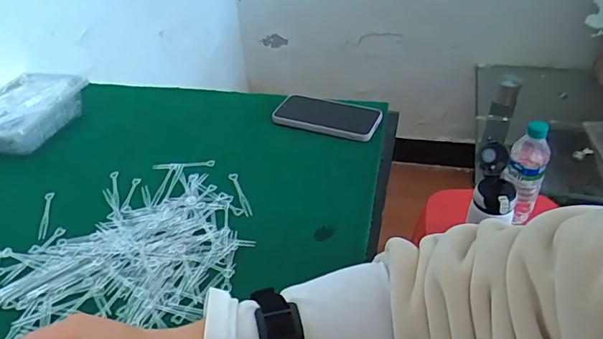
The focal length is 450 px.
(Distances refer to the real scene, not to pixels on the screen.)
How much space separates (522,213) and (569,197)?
0.605 ft

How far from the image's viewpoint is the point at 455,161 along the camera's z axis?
1704 mm

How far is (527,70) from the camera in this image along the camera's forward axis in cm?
137.8

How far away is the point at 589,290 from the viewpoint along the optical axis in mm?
256

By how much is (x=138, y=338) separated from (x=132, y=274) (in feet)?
0.531

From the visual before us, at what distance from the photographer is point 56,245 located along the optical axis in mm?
523

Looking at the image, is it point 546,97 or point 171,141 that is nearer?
point 171,141

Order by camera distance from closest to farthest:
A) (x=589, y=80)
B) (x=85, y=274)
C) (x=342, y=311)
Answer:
(x=342, y=311) < (x=85, y=274) < (x=589, y=80)

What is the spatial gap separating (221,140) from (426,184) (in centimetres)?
106.5

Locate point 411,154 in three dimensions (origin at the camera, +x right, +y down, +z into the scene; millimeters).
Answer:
(421, -56, 1728)

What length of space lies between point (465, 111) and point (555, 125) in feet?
1.269

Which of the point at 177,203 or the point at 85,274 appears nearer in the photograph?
the point at 85,274

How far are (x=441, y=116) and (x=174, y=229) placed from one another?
127.7cm

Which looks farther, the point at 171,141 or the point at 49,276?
the point at 171,141

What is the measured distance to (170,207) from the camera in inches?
21.99

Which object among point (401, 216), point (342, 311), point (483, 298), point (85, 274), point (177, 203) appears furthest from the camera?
point (401, 216)

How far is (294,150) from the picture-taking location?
2.184 ft

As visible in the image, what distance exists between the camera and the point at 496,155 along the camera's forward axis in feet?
2.606

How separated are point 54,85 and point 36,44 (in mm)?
194

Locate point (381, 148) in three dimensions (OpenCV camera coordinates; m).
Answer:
(0.115, -0.030, 0.650)

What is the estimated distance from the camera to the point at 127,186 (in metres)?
0.600

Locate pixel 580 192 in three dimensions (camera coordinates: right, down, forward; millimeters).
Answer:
(602, 50, 976)

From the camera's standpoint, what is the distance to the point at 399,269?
0.389 metres
